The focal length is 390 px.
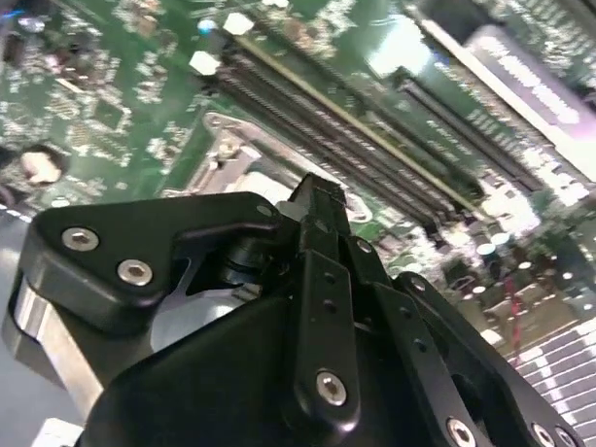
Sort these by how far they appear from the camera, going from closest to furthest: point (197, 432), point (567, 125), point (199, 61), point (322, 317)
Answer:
point (197, 432) < point (322, 317) < point (199, 61) < point (567, 125)

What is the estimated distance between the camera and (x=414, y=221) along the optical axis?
218 mm

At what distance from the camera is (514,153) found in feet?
0.61

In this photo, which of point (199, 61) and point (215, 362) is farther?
point (199, 61)

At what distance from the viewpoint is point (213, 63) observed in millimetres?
156

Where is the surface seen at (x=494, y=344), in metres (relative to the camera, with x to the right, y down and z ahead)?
(0.120, 0.074, 0.236)

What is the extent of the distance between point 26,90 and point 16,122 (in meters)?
0.02

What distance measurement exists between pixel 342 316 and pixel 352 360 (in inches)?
0.47

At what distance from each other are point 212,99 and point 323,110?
0.175ft

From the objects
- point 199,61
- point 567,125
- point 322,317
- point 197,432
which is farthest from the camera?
point 567,125

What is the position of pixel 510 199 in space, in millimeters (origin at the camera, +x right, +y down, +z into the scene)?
(114, -13, 206)

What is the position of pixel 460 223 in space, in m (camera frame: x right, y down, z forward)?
(0.085, 0.000, 0.201)

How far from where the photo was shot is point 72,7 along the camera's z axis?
0.16 metres

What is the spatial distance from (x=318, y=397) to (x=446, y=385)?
0.103ft

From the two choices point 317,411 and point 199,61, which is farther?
point 199,61

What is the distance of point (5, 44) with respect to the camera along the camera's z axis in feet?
0.57

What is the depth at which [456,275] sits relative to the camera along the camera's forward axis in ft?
0.78

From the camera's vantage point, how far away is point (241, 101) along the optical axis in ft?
0.59

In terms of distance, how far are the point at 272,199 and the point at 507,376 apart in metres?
0.14

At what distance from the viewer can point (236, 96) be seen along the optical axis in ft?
0.59

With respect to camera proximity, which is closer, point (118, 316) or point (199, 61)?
point (118, 316)

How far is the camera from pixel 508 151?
0.19 metres
